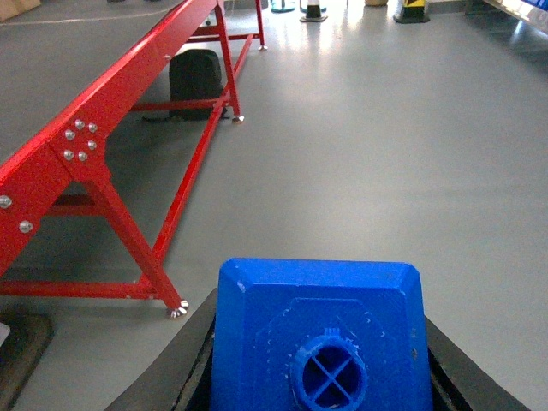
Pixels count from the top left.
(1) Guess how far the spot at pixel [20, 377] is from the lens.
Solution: ~1111 mm
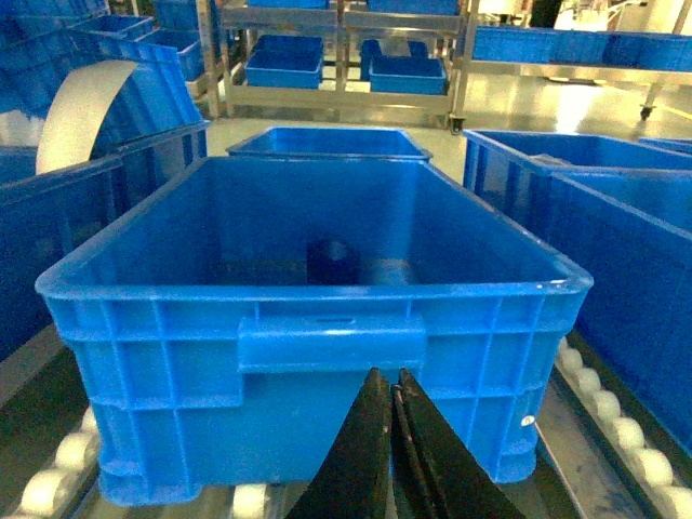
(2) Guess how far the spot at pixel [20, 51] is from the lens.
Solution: ~592 mm
